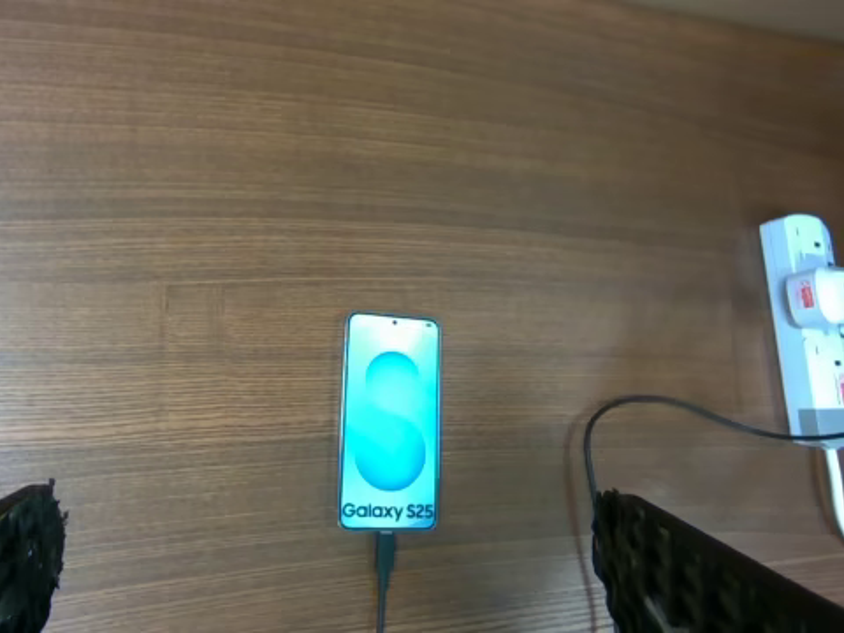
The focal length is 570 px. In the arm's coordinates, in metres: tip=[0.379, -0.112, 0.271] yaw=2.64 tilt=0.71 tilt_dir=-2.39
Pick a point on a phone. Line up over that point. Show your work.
Phone: at (389, 426)
Going straight down, the gripper lands at: (221, 459)
Offset right in the image: about 0.112 m
Offset up in the image: about 0.023 m
Image right, in the arm's axes = (cos(yaw), sin(yaw)) = (cos(2.64), sin(2.64)) = (-0.877, 0.481)
Image up, in the arm's axes = (-sin(yaw), cos(yaw)) = (-0.481, -0.877)
Move = offset right * image right + offset up * image up = 0.112 * (-0.877, 0.481) + 0.023 * (-0.481, -0.877) = (-0.109, 0.034) m
Goal = tip + move = (0.379, -0.112) + (-0.109, 0.034) = (0.270, -0.078) m
Length of the move = sqrt((-0.109)^2 + 0.034^2) = 0.114 m
Lined up before the move (within 0.02 m)? 0.114 >= 0.02, so no
